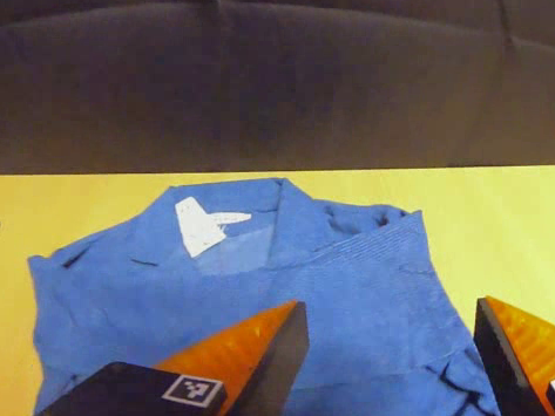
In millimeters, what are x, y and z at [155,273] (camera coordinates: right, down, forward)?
(-125, 74, 357)

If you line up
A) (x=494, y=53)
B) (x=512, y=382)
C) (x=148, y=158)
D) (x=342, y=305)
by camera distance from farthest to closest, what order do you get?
(x=148, y=158) → (x=494, y=53) → (x=342, y=305) → (x=512, y=382)

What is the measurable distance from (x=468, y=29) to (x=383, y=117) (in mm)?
156

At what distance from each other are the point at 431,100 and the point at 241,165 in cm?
25.7

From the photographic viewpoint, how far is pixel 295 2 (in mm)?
325

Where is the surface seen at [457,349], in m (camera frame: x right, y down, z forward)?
(0.133, 0.133, 0.254)

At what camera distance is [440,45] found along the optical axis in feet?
1.127

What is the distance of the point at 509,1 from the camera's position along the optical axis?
0.290 m

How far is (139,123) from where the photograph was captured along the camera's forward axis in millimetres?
438

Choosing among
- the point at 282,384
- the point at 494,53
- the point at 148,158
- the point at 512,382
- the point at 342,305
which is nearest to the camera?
the point at 512,382

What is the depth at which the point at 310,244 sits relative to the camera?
372 millimetres

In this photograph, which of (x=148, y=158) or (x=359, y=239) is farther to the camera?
(x=148, y=158)

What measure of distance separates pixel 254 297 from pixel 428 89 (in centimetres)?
31.8

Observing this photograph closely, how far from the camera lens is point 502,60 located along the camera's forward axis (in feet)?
1.138

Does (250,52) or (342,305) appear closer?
(342,305)

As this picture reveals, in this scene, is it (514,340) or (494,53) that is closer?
(514,340)

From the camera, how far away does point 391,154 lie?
0.461m

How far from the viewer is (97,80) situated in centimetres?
39.2

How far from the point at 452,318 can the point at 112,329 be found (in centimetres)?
30.0

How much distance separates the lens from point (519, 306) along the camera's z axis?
293 millimetres

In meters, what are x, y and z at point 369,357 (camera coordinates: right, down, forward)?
(0.059, 0.127, 0.250)

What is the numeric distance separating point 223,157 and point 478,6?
0.366 m

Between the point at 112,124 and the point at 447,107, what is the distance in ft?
1.388
